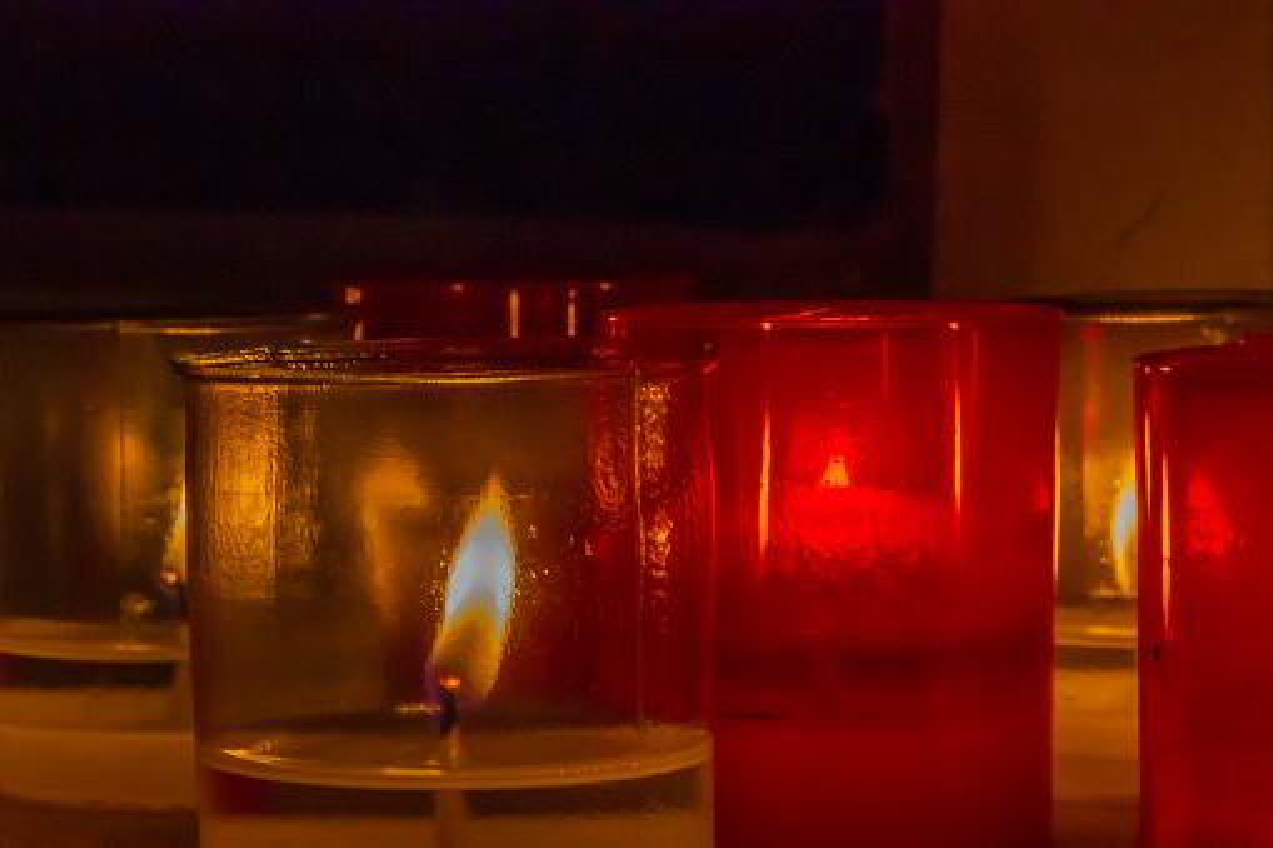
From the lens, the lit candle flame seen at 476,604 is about 33.3 centimeters away.
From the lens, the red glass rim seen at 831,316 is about 36.0 centimeters away.
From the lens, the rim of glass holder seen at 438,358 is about 34.1 centimeters away.
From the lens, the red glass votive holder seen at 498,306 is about 45.4 centimeters away.
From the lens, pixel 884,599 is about 35.9 centimeters away.
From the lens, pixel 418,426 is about 33.1 centimeters away.
